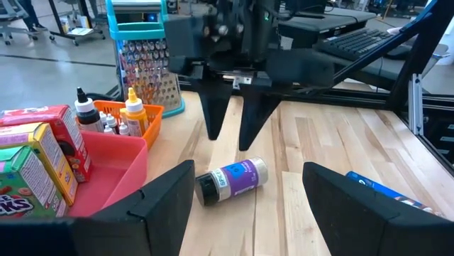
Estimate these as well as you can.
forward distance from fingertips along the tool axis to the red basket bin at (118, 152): 26 cm
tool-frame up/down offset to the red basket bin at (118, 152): 11 cm down
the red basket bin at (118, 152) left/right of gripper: Left
